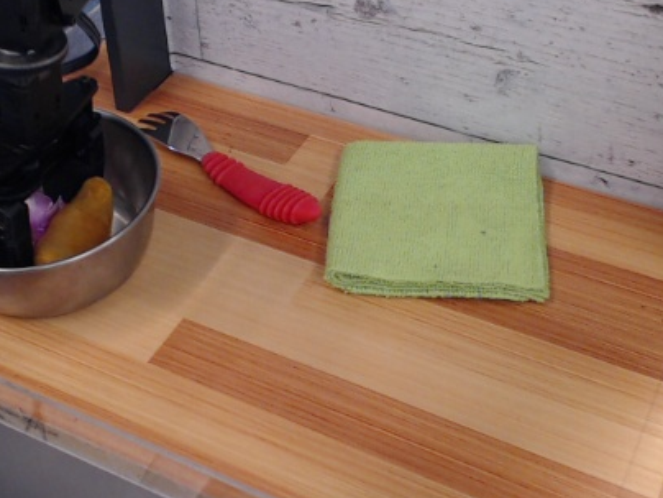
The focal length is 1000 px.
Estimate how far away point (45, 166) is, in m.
0.46
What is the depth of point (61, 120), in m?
0.45
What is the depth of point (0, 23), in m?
0.40
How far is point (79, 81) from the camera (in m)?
0.48
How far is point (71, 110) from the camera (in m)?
0.46
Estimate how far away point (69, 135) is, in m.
0.47
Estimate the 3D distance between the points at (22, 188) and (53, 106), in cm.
4.0
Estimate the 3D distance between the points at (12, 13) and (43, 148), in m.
0.06
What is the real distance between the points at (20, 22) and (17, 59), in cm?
1.5
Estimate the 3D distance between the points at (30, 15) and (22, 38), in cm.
1.2
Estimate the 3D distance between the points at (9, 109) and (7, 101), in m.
0.004
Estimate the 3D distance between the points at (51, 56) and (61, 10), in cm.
1.9
